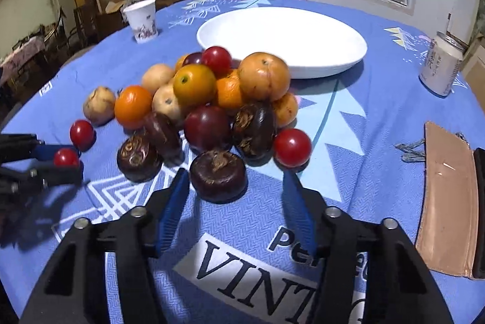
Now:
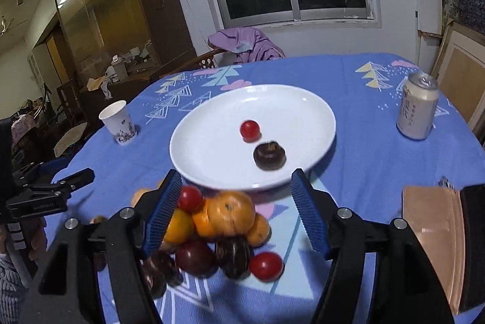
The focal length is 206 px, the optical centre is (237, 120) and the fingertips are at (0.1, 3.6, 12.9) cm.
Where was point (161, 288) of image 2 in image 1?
[155, 165]
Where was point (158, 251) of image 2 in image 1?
[166, 115]
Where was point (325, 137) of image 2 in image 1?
[356, 53]
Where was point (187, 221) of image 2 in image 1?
[210, 78]
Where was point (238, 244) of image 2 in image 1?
[267, 110]
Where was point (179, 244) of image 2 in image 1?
[195, 105]
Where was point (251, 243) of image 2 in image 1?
[278, 120]
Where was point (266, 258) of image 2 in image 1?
[295, 135]
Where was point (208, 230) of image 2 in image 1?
[232, 97]
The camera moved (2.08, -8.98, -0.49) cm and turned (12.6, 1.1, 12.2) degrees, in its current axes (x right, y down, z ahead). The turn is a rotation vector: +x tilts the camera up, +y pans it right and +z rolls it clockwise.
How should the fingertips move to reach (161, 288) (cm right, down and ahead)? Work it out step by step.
In image 1: (155, 165)
Lens distortion: too large to triangulate
Estimated depth ≈ 14.9 cm
Right of the camera ≈ -7.9 cm
Down from the camera ≈ 17.5 cm
Offset = (right, down, depth) - fingertips = (-7.9, 17.5, 14.9) - (0.1, 3.6, 12.9) = (-8.0, 13.9, 2.0) cm
Between the fingers? no
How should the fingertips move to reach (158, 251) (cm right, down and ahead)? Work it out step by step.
In image 1: (166, 115)
Lens distortion: too large to triangulate
Estimated depth ≈ 16.8 cm
Right of the camera ≈ -8.0 cm
Down from the camera ≈ 13.5 cm
Offset = (right, down, depth) - fingertips = (-8.0, 13.5, 16.8) - (0.1, 3.6, 12.9) = (-8.1, 9.9, 3.9) cm
Between the fingers? no
